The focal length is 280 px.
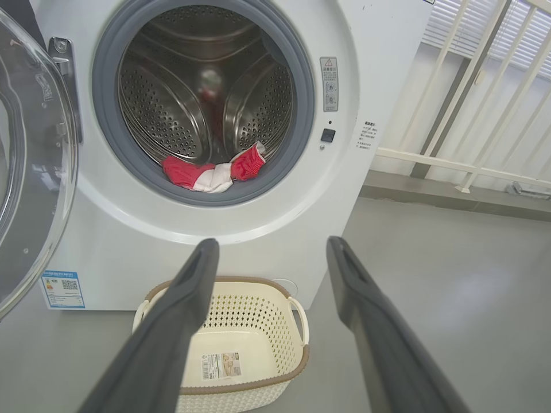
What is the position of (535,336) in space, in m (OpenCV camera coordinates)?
(0.839, 0.417, 0.843)

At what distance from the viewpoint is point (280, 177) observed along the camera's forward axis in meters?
0.52

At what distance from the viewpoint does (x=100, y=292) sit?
0.56 metres

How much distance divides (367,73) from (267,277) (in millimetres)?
439

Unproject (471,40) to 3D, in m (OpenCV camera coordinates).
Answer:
(0.964, -0.819, 1.369)

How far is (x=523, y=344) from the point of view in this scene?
31.57 inches

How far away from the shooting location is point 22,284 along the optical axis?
0.26 metres

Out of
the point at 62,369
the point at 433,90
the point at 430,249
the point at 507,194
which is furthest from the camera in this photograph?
the point at 507,194

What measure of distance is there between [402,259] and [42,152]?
112.0 cm

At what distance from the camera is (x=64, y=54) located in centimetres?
36.4

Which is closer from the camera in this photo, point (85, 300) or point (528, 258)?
point (85, 300)

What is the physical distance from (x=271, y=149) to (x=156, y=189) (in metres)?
0.22

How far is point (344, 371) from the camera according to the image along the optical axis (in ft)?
2.01

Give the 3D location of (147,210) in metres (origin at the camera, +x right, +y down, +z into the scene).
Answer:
(-0.233, 0.008, 0.504)

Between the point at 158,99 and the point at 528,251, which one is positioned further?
the point at 528,251

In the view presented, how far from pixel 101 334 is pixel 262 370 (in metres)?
0.35

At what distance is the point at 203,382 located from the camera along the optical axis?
0.53 m

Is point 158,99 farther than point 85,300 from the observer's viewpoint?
Yes

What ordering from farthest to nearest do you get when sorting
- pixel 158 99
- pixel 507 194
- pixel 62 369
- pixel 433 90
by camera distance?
pixel 507 194, pixel 433 90, pixel 158 99, pixel 62 369

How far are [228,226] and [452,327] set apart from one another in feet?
2.46

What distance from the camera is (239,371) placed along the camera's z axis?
0.56 m

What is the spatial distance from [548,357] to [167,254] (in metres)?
1.12

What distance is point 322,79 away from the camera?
0.45 metres
